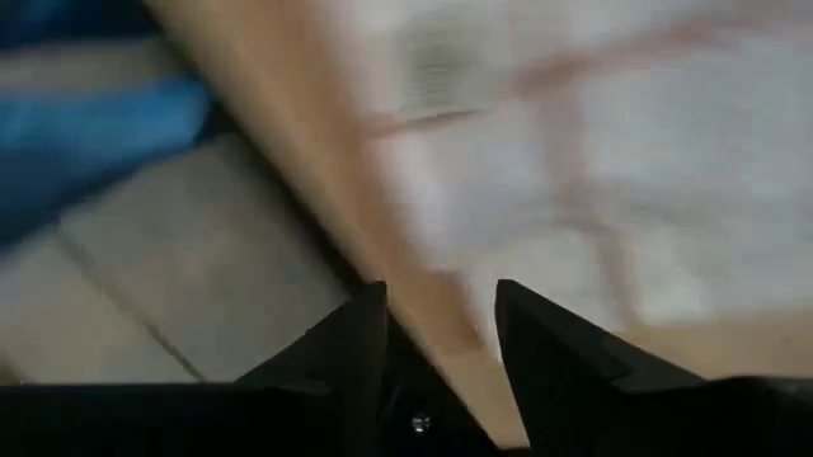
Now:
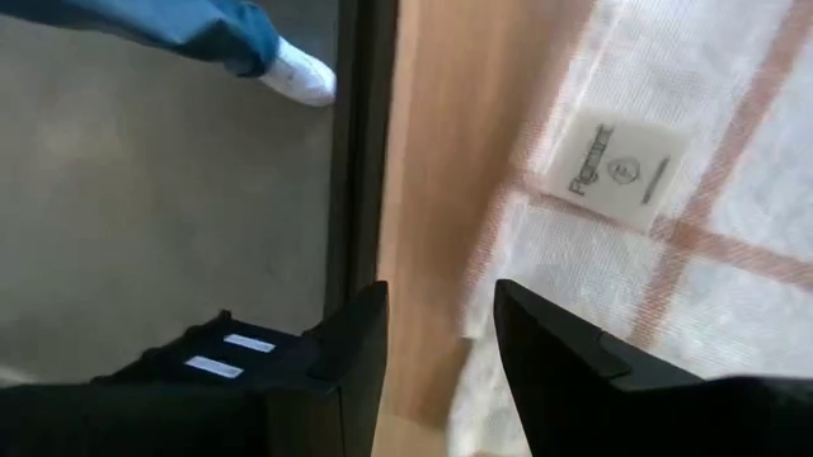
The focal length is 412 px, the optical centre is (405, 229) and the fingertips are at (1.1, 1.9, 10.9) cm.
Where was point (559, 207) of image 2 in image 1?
[443, 121]
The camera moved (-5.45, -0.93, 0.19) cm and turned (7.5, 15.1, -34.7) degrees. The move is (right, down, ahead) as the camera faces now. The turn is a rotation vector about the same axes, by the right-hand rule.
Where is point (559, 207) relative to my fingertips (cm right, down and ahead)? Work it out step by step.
In image 1: (443, 121)
Lens distortion: small
Corrected for the turn = (443, 121) rotated by (-7.5, -15.1, 34.7) degrees = (378, 183)
Shift in x = 378 - 559 = -181 px
Pixels from centre = 378 - 405 = -27 px
Depth = (focal length × move right - pixels from centre × move ahead) / shift = (412 × (-5.45) - (-27) × 0.19) / (-181) = (-2245.4 - (-5.13)) / (-181) = -2240.27 / (-181) = 12.4 cm
Right of the camera = (x - centre x) × depth / focal length = (559 - 405) × 12.4 / 412 = 4.6 cm
Down from the camera = (y - centre y) × depth / focal length = (207 - 229) × 12.4 / 412 = -0.7 cm
Offset = (right, down, depth) - fingertips = (4.6, -0.7, 12.4) - (1.1, 1.9, 10.9) = (3.5, -2.6, 1.5) cm
Between the fingers? no
